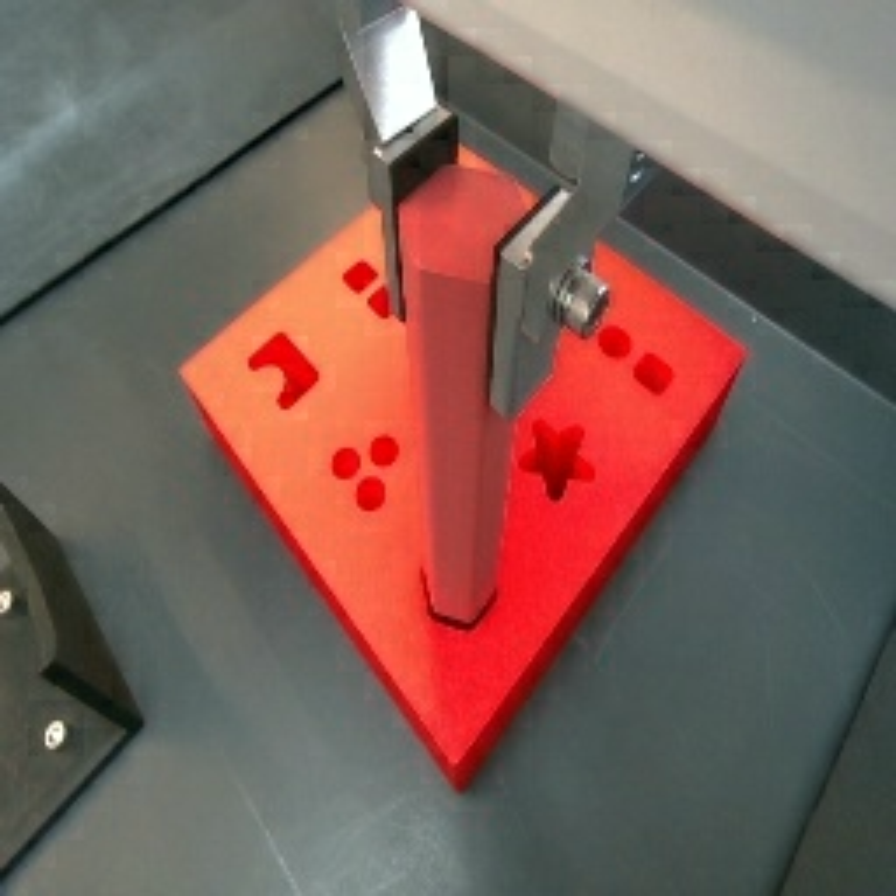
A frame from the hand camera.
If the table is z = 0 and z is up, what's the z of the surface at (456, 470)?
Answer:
Its height is 140 mm.
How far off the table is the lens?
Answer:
The camera is at 280 mm.
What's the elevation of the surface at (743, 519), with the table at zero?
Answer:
Its height is 0 mm.
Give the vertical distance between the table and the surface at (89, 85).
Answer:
Its height is 62 mm.
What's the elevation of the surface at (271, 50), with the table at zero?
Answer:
It's 35 mm up.
